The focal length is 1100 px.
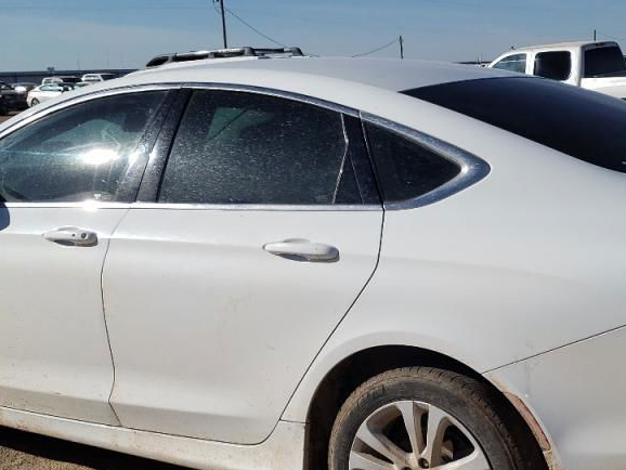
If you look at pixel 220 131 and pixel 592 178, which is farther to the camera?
pixel 220 131

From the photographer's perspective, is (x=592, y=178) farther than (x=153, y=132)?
No

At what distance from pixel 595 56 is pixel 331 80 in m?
17.0

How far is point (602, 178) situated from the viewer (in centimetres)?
319

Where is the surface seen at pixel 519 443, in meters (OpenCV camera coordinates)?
(0.59, 0.60, 3.10)

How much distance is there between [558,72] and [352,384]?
1688 centimetres

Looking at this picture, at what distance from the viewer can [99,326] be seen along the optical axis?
4.07m

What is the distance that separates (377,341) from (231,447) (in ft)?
2.59

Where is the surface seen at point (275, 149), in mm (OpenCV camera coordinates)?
(-126, -290, 3836)

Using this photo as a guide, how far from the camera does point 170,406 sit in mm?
3916

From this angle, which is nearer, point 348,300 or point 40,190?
point 348,300

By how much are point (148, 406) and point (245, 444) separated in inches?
17.2

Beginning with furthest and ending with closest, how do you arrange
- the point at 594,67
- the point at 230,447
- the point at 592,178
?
the point at 594,67
the point at 230,447
the point at 592,178

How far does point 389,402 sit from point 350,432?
0.20 metres

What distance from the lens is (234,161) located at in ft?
12.8

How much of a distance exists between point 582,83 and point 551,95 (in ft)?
51.2

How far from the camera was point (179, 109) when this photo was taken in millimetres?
4156

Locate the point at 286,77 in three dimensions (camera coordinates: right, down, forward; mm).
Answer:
(-90, -553, 3960)

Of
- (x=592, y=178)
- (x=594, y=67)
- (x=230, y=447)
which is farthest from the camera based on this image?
(x=594, y=67)

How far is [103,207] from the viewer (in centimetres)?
416

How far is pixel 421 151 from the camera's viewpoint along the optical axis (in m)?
3.48

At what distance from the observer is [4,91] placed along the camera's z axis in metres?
55.5

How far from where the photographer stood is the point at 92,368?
163 inches
